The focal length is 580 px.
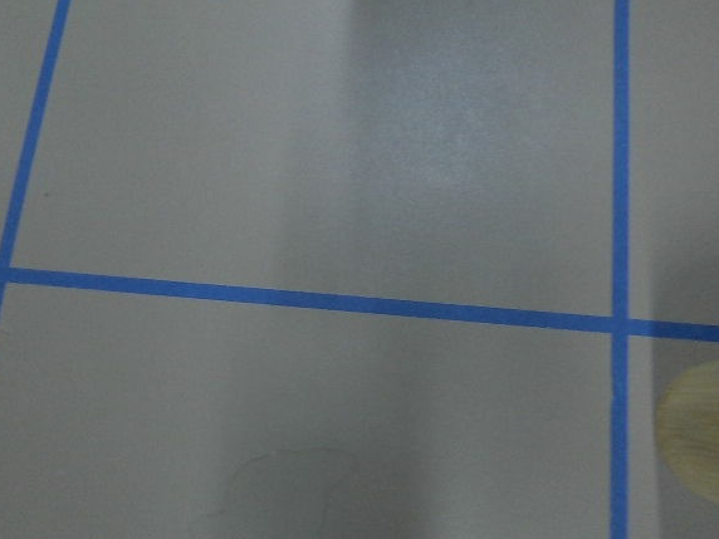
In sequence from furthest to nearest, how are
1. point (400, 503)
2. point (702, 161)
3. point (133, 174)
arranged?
point (133, 174) → point (702, 161) → point (400, 503)

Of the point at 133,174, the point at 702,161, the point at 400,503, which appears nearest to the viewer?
the point at 400,503

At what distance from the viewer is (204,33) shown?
0.417m

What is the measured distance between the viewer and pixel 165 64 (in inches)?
16.31

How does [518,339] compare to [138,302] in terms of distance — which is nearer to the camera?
[518,339]

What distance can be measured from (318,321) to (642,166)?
230 millimetres

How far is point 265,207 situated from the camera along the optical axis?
38.6 centimetres

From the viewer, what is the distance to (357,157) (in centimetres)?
38.7

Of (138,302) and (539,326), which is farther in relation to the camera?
(138,302)

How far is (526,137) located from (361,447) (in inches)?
8.83

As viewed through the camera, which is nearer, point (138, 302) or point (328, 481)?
point (328, 481)

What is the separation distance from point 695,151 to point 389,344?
232 mm

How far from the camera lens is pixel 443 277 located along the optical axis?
366 mm

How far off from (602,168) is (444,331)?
0.481 feet

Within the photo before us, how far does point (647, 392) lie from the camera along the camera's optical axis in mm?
341

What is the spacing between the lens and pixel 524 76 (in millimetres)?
389

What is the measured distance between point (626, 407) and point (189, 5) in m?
0.400

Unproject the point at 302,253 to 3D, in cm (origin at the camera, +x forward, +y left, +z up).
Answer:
(37.8, 3.7, 1.1)

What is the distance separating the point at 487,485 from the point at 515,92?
0.826ft

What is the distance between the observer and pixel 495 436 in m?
0.344

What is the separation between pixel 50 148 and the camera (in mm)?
408

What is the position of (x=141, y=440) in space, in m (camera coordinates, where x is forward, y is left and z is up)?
(0.363, 0.135, -0.106)

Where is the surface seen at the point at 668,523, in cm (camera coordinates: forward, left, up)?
(32.6, -17.5, -14.4)
